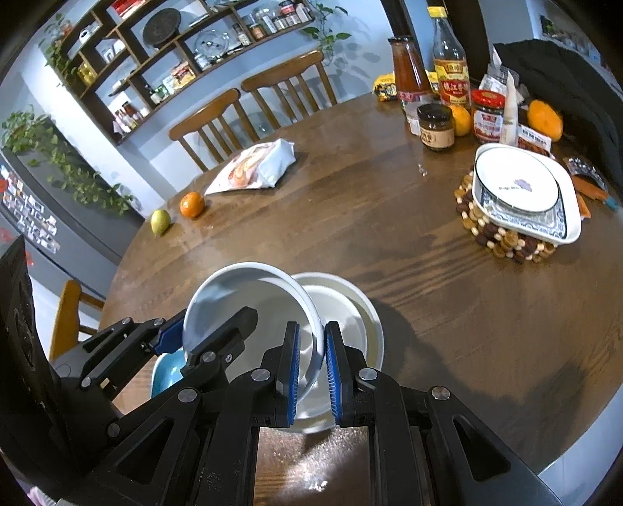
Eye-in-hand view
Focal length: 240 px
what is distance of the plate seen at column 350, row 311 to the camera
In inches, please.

About 7.3 inches.

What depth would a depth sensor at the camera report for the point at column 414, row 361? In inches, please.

Its depth is about 7.7 inches.

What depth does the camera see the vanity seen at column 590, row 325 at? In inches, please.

I don't see the vanity anywhere in the frame.

